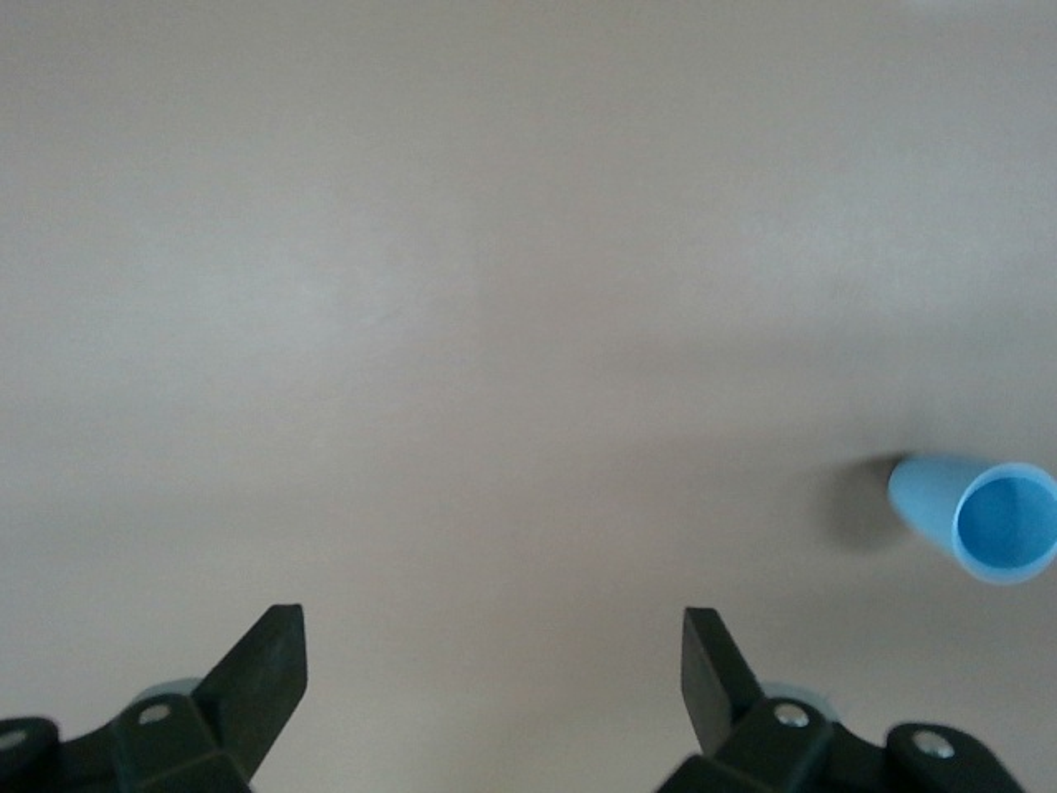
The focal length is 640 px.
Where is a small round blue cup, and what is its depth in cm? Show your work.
Position in the image: (988, 512)
Edge pixels: (972, 458), (972, 574)
Apparent size = 574 − 458 = 116 px
True size ≈ 8.2 cm
Distance from the camera = focal length × true size / apparent size = 640 × 8.2 / 116 = 45.2 cm
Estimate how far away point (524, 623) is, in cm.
54.9
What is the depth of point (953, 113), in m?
0.50
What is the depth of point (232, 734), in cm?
11.8
